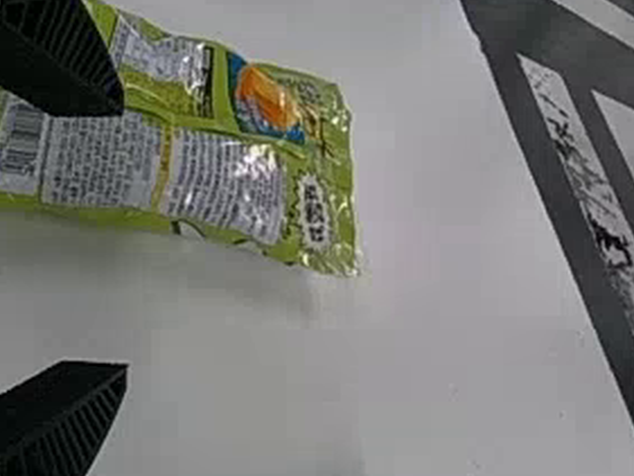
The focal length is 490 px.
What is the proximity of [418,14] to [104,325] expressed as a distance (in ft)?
1.72

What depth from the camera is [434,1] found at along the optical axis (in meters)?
0.64

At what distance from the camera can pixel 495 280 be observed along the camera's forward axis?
0.45 m

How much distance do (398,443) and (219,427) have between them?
12.3cm

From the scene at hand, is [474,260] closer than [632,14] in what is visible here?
Yes

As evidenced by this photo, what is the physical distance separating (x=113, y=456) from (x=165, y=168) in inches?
5.63

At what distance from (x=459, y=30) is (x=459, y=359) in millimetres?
451

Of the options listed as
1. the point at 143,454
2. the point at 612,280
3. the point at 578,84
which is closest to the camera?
the point at 143,454

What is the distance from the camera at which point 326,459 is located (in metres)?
0.29

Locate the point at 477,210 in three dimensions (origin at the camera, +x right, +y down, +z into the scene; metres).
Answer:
(0.155, -0.026, 0.480)

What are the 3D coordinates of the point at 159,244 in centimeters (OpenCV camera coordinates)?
(-9.4, 0.4, 28.8)

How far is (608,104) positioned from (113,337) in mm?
3573

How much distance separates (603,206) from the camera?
2.44 m

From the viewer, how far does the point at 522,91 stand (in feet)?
8.27

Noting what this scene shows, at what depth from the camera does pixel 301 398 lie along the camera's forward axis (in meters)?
0.29

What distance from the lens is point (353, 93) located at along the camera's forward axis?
0.46 m

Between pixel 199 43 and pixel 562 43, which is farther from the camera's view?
pixel 562 43

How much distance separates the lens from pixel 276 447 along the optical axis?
273 mm

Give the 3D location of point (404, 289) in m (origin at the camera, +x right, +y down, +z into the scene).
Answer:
(0.068, 0.040, 0.383)

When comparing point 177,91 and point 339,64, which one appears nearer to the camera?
point 177,91

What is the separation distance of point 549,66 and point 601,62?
862 mm

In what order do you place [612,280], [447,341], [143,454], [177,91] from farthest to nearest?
[612,280], [447,341], [177,91], [143,454]

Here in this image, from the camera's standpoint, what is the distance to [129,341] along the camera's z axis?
25.6 cm
